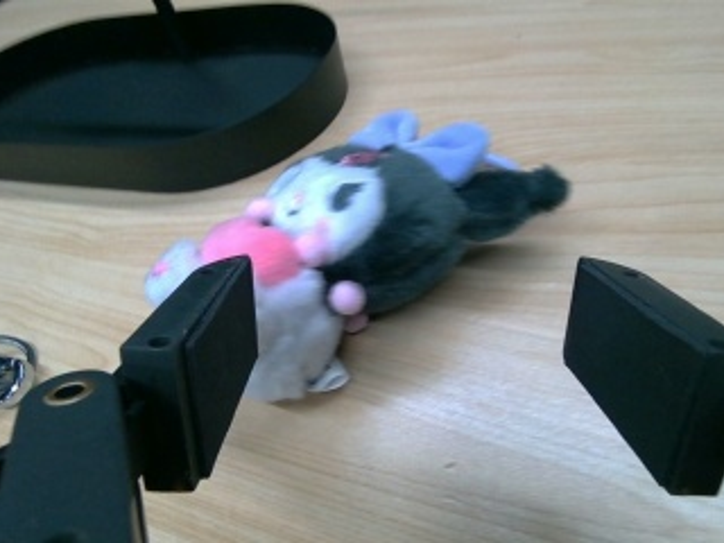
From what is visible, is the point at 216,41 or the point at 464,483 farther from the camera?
the point at 216,41

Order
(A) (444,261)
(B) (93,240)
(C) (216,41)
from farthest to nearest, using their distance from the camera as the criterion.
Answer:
(C) (216,41), (B) (93,240), (A) (444,261)

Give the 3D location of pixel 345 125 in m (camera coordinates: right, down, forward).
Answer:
(-0.009, -0.078, 0.263)

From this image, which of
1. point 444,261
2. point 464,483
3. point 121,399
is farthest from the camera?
point 444,261

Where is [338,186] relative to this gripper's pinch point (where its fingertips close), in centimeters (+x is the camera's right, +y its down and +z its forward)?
(-1.8, -3.1, 3.0)

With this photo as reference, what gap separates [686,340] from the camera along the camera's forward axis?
0.220ft

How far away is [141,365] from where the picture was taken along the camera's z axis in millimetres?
67

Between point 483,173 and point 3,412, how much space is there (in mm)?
194

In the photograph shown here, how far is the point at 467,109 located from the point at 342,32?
5.63 inches

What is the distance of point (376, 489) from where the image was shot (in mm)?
136

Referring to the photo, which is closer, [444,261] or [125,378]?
[125,378]

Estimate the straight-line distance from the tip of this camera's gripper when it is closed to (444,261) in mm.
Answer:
45

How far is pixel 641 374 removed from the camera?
3.01 inches

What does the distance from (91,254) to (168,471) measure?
0.648ft

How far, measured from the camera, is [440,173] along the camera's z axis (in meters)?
0.15

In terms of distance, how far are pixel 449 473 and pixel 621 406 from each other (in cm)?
6.6

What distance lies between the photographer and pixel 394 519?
130 millimetres

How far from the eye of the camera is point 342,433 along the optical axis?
0.15m

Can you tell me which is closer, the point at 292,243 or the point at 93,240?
the point at 292,243

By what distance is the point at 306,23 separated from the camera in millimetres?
314

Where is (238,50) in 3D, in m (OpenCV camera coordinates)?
(-0.087, -0.156, 0.347)

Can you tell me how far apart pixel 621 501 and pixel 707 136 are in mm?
158

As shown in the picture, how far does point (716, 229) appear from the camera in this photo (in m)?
0.17

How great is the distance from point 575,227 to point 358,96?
15.2 cm

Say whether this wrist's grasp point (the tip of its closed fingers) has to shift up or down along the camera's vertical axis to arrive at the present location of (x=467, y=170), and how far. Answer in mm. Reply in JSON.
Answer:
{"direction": "up", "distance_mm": 39}

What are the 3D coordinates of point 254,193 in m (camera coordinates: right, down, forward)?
(-0.052, -0.038, 0.240)

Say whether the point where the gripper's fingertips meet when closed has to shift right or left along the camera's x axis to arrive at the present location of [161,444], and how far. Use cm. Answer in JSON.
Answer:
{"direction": "left", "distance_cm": 3.9}
